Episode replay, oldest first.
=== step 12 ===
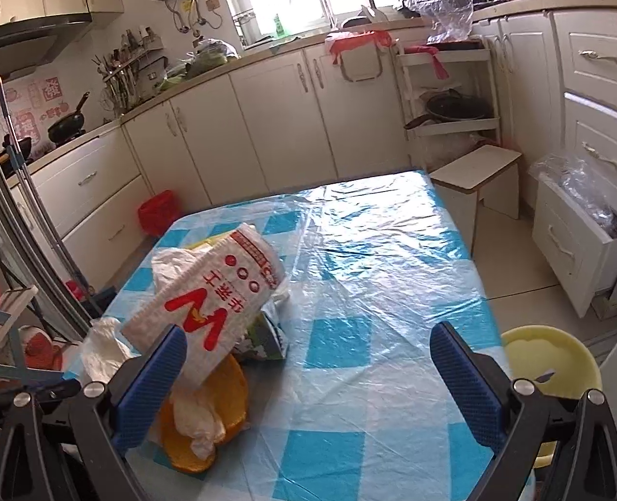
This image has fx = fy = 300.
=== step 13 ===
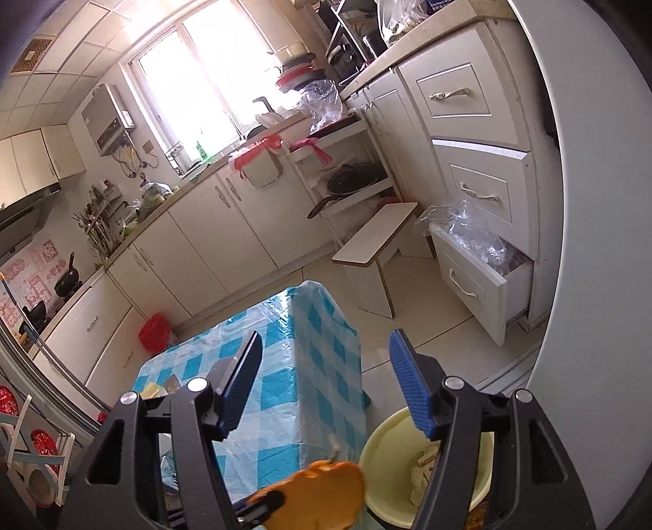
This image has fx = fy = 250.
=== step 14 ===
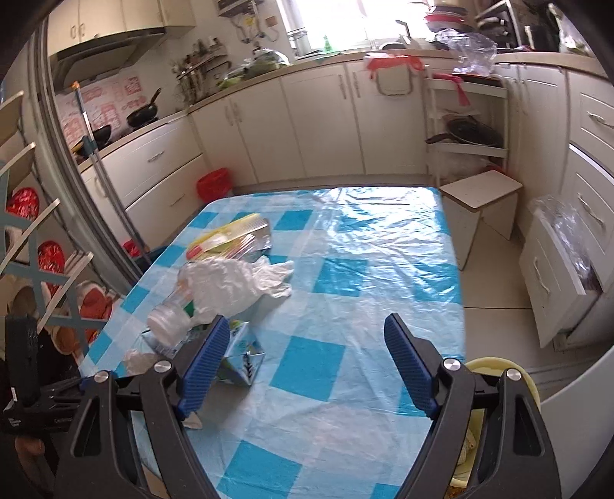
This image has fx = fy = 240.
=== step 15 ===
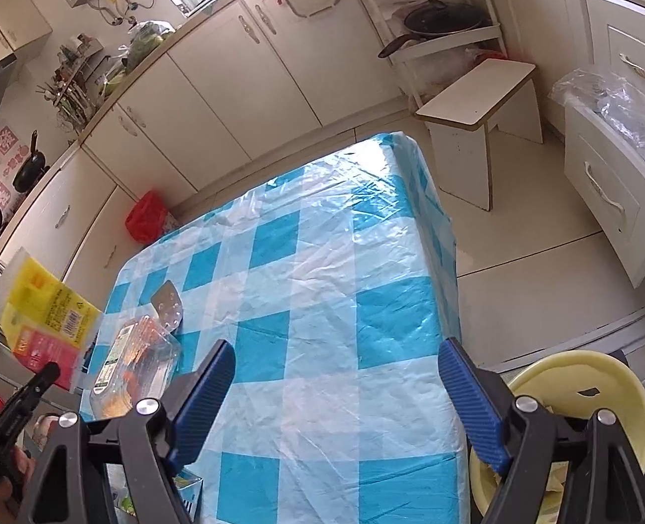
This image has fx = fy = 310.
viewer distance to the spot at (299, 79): 103.3 centimeters.
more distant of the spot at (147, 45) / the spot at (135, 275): The spot at (147, 45).
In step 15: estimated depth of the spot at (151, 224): 136.0 centimeters.
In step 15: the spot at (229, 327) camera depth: 26.0 centimeters.
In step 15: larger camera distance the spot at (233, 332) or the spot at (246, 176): The spot at (246, 176).
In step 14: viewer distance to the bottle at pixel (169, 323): 17.4 centimeters.
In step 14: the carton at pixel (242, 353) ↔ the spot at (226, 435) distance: 7.9 centimeters.
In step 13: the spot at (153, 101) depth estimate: 126.6 centimeters.
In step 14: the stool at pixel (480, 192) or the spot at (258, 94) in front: The stool at pixel (480, 192).
